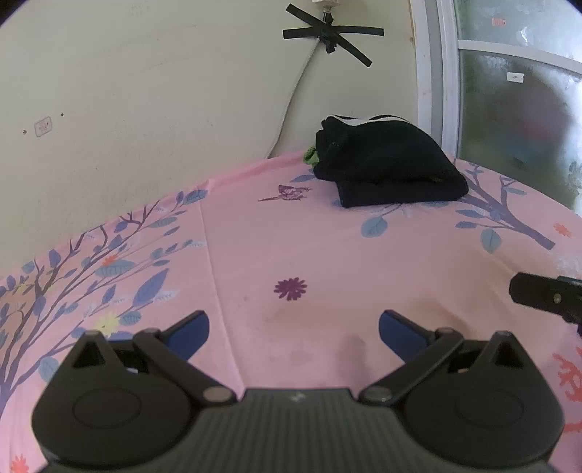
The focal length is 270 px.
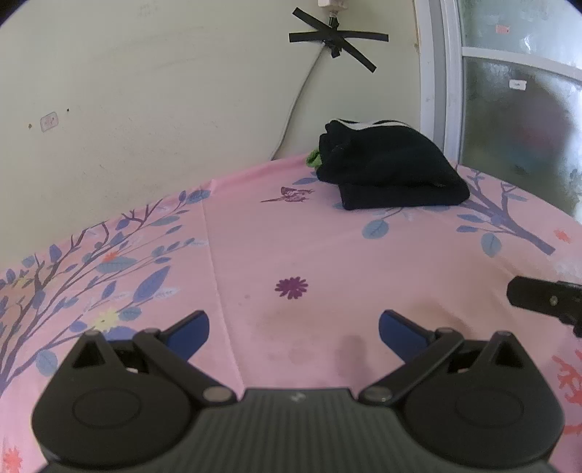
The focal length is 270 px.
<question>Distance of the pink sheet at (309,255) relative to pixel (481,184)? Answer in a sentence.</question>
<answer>The straight-line distance between pixel (481,184) and the pink sheet at (309,255) is 33.3 cm.</answer>
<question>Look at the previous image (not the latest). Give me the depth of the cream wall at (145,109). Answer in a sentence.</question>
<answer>The camera sees the cream wall at (145,109) at a depth of 32.7 cm.</answer>
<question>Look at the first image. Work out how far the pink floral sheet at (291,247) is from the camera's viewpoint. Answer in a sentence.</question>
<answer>The pink floral sheet at (291,247) sits 26.7 cm from the camera.</answer>
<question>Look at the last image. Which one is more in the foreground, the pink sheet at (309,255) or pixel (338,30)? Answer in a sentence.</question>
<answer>From the camera's viewpoint, the closer of the pink sheet at (309,255) and pixel (338,30) is the pink sheet at (309,255).</answer>
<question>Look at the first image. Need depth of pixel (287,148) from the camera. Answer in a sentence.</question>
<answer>Seen from the camera, pixel (287,148) lies at a depth of 47.5 cm.</answer>
